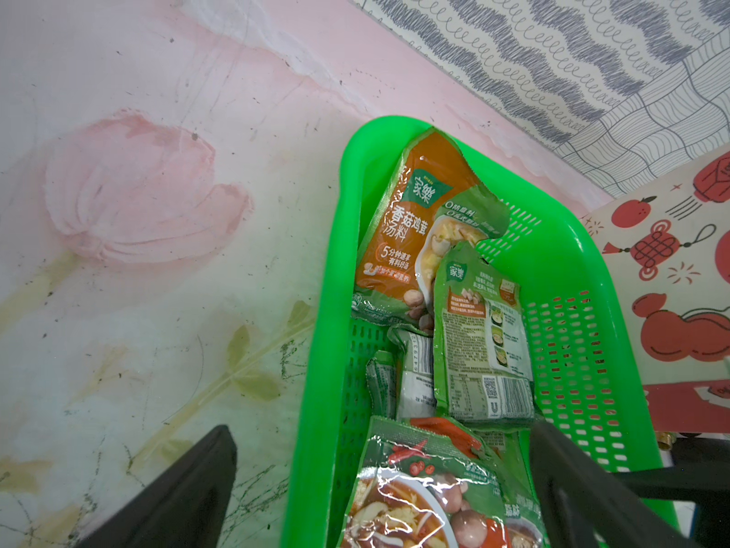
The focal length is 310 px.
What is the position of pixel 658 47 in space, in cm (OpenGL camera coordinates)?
(40.8, 29.4, -39.3)

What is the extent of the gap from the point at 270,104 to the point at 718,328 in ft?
1.306

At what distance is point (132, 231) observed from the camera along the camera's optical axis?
7.92 inches

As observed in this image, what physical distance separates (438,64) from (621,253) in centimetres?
36.3

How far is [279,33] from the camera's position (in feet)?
1.021

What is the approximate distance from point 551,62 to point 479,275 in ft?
1.229

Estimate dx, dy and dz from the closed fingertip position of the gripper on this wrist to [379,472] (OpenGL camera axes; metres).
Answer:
(0.003, -0.052, -0.072)

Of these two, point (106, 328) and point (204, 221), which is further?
point (204, 221)

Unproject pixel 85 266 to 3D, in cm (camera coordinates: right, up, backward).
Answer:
(-15.9, 0.4, -18.5)

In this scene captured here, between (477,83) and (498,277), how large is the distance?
0.348 metres

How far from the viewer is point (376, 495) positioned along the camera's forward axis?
0.542ft

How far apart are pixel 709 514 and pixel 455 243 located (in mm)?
209

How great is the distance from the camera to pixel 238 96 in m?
0.267

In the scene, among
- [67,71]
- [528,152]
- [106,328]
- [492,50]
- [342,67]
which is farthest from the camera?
[528,152]

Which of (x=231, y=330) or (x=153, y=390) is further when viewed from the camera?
(x=231, y=330)

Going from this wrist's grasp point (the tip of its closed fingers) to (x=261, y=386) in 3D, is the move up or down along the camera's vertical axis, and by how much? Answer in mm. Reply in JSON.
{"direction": "down", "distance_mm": 19}

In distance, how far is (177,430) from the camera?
0.180 meters

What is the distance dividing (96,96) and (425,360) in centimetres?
28.9

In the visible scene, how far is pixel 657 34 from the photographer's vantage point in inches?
14.98

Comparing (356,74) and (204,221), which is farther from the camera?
(356,74)

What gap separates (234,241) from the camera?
227mm

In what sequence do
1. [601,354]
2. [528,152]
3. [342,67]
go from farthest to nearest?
[528,152] > [342,67] > [601,354]

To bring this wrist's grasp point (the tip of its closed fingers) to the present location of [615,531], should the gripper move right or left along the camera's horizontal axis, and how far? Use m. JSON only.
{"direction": "right", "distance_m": 0.045}

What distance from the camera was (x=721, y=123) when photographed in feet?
1.525

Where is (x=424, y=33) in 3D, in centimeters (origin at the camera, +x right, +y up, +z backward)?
(8.8, 32.6, -43.2)

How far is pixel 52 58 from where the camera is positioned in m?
0.211

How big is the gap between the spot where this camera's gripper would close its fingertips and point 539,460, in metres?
0.046
